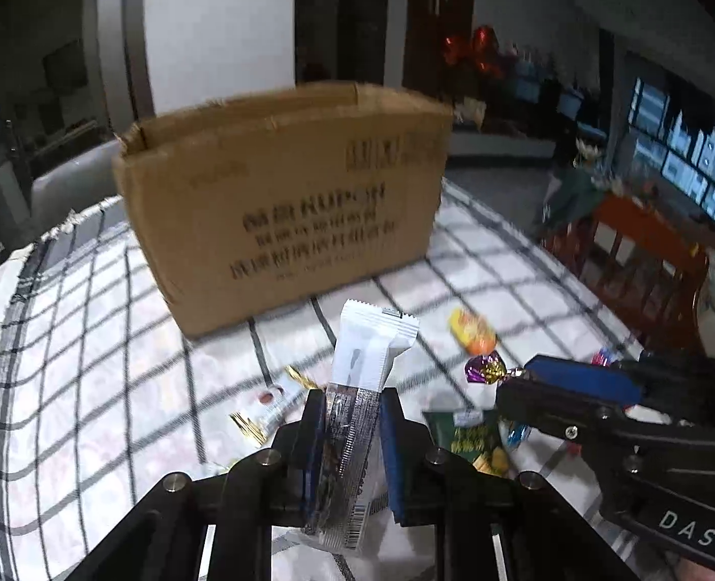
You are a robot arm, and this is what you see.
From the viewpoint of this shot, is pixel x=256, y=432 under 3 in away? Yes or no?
no
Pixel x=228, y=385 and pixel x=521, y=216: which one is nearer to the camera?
pixel x=228, y=385
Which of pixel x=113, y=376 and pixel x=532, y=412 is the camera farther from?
pixel x=113, y=376
